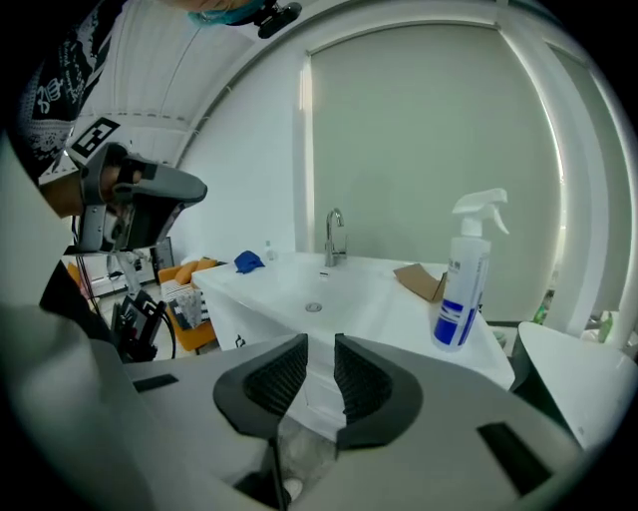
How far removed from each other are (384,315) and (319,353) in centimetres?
18.2

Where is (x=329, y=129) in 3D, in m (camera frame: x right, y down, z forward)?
(0.069, -0.856, 0.781)

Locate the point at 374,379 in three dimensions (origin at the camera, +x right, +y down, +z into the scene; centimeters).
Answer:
(3.0, 6.5, 6.6)

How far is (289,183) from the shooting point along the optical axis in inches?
32.32

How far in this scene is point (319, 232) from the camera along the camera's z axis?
3.196ft

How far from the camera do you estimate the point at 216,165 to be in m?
1.318

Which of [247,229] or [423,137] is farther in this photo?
[247,229]

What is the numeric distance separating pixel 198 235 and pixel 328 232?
225.4 centimetres

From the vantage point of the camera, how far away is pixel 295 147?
2.546 feet

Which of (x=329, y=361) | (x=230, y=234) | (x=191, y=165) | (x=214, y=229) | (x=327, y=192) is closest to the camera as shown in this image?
(x=329, y=361)

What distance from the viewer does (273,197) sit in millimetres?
909

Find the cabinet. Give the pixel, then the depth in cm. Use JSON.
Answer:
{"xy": [261, 324], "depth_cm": 30.7}

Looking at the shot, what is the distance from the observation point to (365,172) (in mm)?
740

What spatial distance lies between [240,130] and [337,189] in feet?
3.729

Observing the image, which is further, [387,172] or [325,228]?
[325,228]

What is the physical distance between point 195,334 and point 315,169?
145.8 centimetres

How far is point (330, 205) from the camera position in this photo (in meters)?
0.894

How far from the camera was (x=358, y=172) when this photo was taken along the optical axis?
0.761 meters
